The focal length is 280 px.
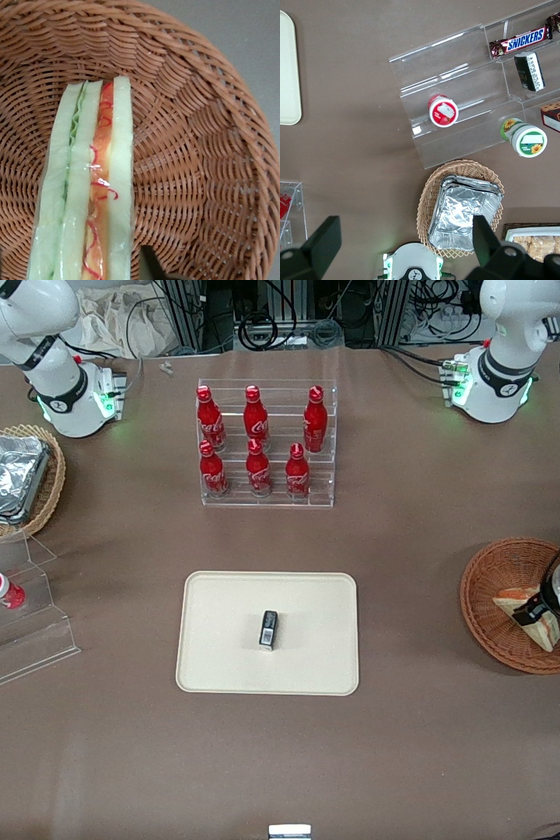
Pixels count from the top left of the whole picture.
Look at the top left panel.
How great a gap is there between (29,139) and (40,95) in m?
0.04

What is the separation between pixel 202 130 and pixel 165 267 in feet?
0.40

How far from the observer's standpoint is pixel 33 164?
0.750 feet

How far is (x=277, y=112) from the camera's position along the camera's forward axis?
0.24 m

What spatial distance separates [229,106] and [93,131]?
0.08 meters

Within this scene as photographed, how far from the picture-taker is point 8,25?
0.18m

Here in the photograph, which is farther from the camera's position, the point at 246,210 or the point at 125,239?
the point at 246,210

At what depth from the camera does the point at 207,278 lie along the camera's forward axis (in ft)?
0.72

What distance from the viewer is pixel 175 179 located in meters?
0.23

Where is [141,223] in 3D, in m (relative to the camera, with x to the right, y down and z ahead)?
(0.001, 0.069, 0.234)

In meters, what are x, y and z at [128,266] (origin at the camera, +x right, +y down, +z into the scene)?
(-0.006, 0.060, 0.134)

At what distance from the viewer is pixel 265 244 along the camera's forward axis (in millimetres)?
194

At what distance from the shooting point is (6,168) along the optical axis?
0.748 ft

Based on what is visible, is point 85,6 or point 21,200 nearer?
point 85,6

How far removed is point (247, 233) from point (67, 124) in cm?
14.0

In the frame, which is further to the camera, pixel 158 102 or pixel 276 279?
pixel 276 279

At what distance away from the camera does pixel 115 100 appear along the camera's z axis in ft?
0.58
